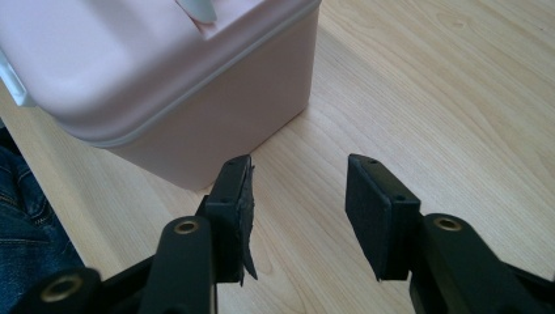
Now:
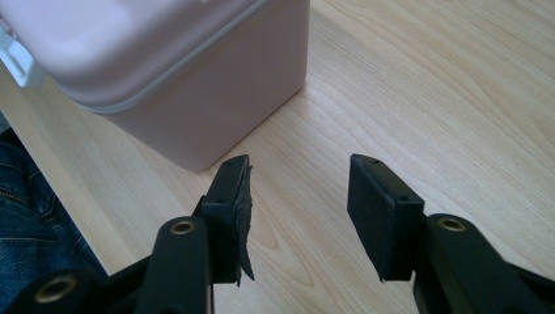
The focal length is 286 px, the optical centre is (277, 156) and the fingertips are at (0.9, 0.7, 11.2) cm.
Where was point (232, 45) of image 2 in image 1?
[235, 76]
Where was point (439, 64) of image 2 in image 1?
[445, 91]
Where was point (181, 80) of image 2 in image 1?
[182, 113]
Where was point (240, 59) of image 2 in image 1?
[242, 88]
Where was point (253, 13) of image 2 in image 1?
[257, 47]
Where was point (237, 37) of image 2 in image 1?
[241, 69]
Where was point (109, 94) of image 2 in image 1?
[109, 130]
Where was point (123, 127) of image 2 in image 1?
[124, 157]
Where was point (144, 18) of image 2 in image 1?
[145, 57]
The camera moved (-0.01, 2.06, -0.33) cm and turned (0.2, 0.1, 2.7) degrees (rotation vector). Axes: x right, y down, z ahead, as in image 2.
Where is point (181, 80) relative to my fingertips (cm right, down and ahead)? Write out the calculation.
Same point in image 1: (182, 113)
Lens distortion: small
With the camera's turn undone = (182, 113) rotated by (-0.2, -0.1, -2.7) degrees = (180, 119)
Parallax in y = 119 - 80 = 39 px
Pixels from centre = 119 - 156 = -37 px
Depth = (focal length * move down - pixels from centre * move ahead) / parallax = (286 * 2.06 - (-37) * (-0.33)) / 39 = (589.16 - 12.21) / 39 = 576.95 / 39 = 14.8 cm
Right of the camera = (x - centre x) * depth / focal length = (181 - 277) * 14.8 / 286 = -5.0 cm
Down from the camera = (y - centre y) * depth / focal length = (80 - 156) * 14.8 / 286 = -3.9 cm
From the fingertips = (right, down, depth) - fingertips = (-5.0, -3.9, 14.8) - (0.9, 0.7, 11.2) = (-5.9, -4.6, 3.6) cm
Between the fingers? no
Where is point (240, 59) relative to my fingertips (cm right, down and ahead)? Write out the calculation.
Same point in image 1: (242, 88)
Lens distortion: small
With the camera's turn undone = (242, 88) rotated by (-0.2, -0.1, -2.7) degrees = (238, 91)
Parallax in y = 91 - 59 = 32 px
Pixels from centre = 91 - 156 = -65 px
Depth = (focal length * move down - pixels from centre * move ahead) / parallax = (286 * 2.06 - (-65) * (-0.33)) / 32 = (589.16 - 21.45) / 32 = 567.71 / 32 = 17.7 cm
Right of the camera = (x - centre x) * depth / focal length = (240 - 277) * 17.7 / 286 = -2.3 cm
Down from the camera = (y - centre y) * depth / focal length = (59 - 156) * 17.7 / 286 = -6.0 cm
From the fingertips = (right, down, depth) - fingertips = (-2.3, -6.0, 17.7) - (0.9, 0.7, 11.2) = (-3.2, -6.7, 6.5) cm
Between the fingers? no
